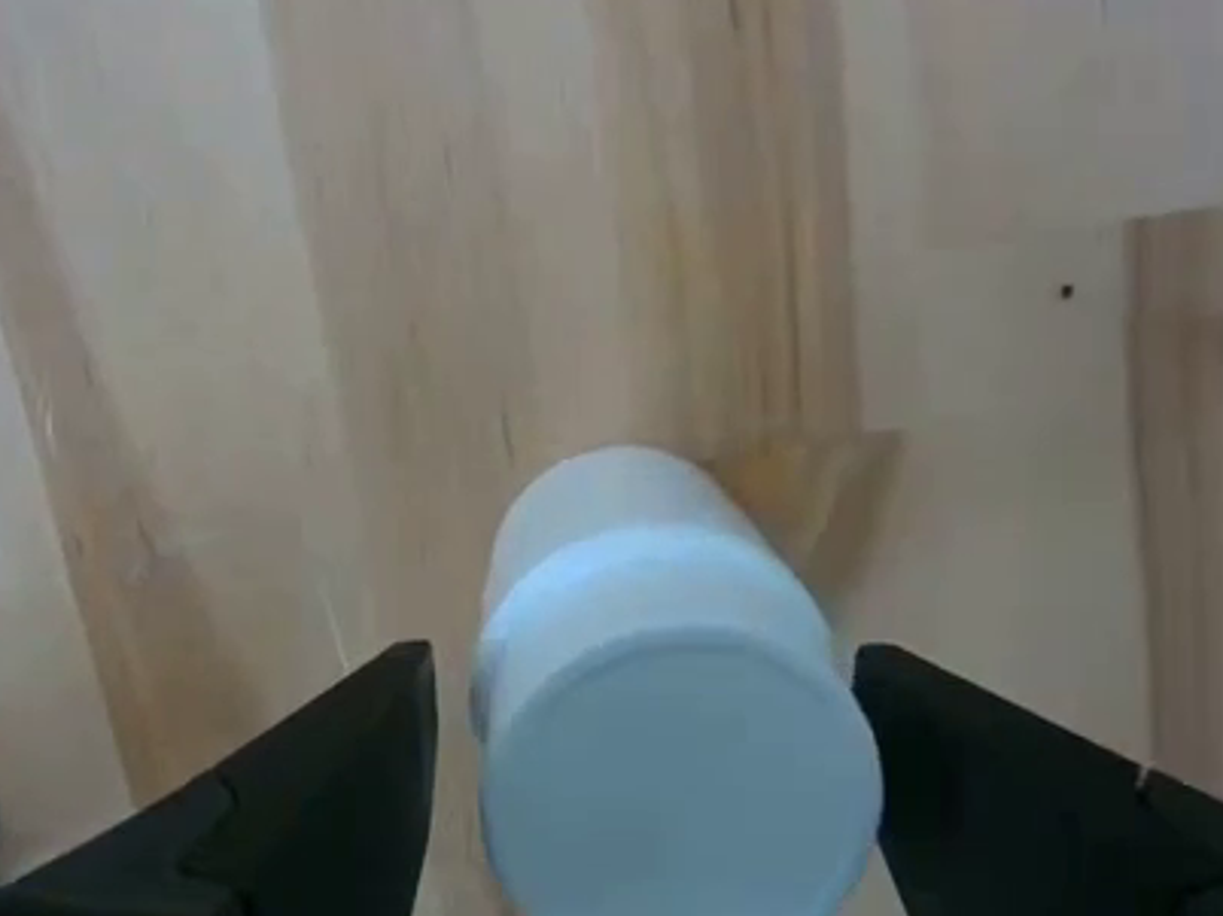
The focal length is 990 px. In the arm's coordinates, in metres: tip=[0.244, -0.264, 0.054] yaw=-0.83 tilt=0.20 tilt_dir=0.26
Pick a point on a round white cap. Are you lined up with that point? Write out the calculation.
Round white cap: at (658, 722)
Where the gripper would land: (650, 686)
Offset right in the image ≈ -0.003 m
Offset up in the image ≈ 0.003 m
Image right, in the arm's axes = (cos(yaw), sin(yaw)) = (cos(-0.83), sin(-0.83)) = (0.675, -0.738)
Image up, in the arm's axes = (-sin(yaw), cos(yaw)) = (0.738, 0.675)
Move = offset right * image right + offset up * image up = -0.003 * (0.675, -0.738) + 0.003 * (0.738, 0.675) = (0.000, 0.004) m
Goal = tip + move = (0.244, -0.264) + (0.000, 0.004) = (0.244, -0.260) m
Length of the move = sqrt(0.000^2 + 0.004^2) = 0.004 m
Lined up (within 0.02 m)? 0.004 < 0.02, so yes
